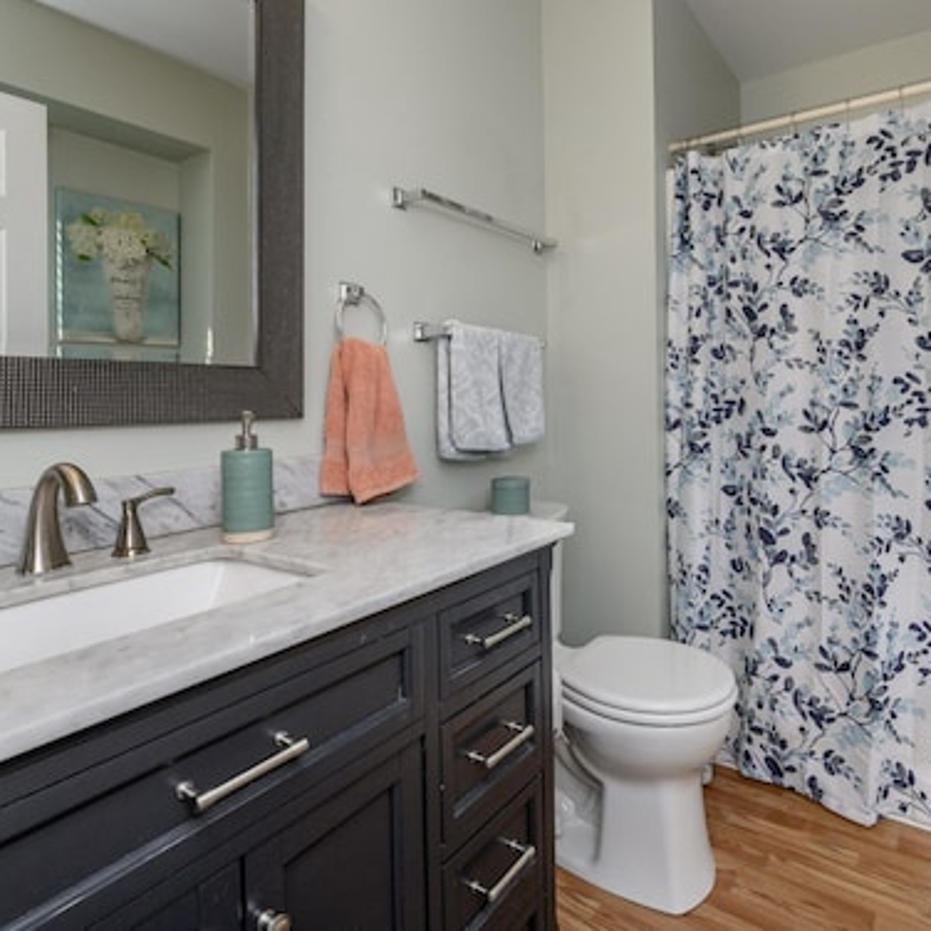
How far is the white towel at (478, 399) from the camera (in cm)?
163.7
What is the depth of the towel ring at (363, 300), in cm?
142.1
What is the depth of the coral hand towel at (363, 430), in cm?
136.6
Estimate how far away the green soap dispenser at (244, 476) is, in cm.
106.1
